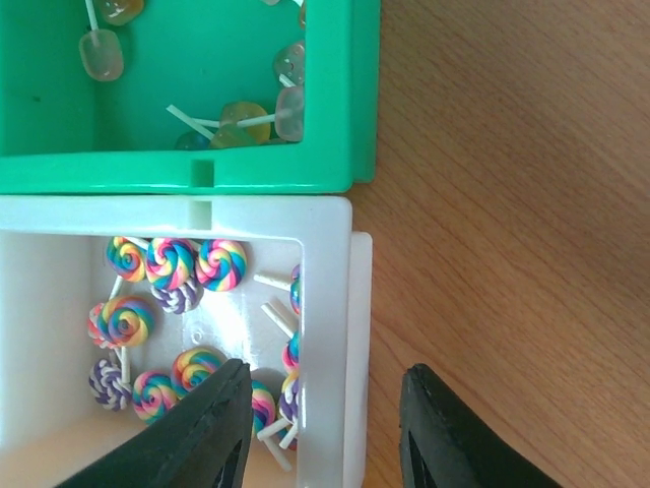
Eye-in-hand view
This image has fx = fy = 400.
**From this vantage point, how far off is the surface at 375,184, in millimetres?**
That's 159mm.

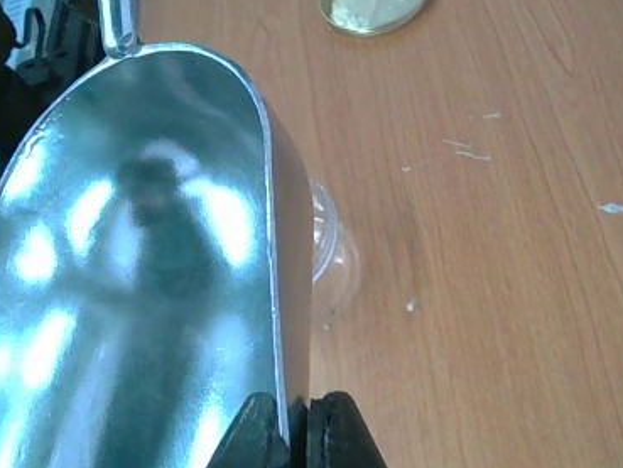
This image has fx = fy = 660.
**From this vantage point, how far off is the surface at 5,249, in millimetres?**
That's 128mm.

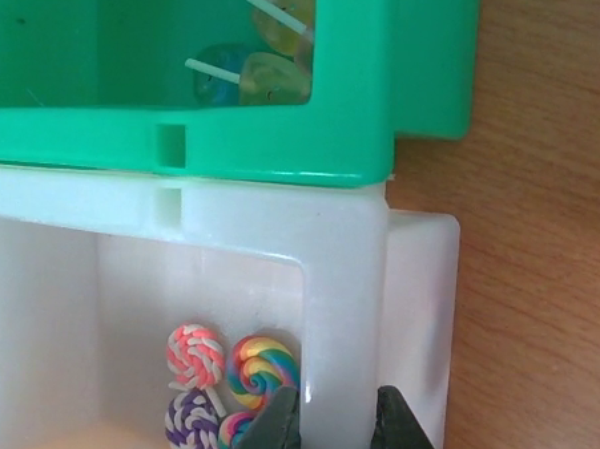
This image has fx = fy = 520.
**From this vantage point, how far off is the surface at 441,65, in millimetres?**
That's 113mm.

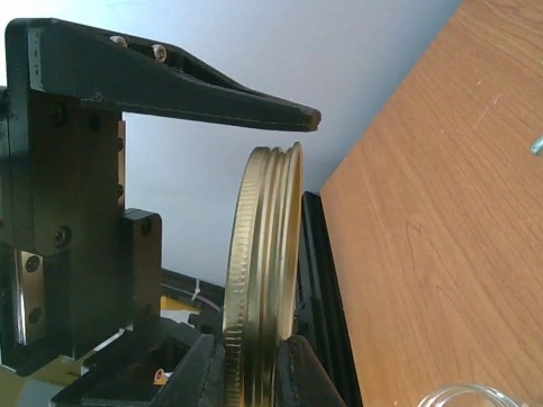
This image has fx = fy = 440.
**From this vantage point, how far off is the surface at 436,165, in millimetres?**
That's 437mm.

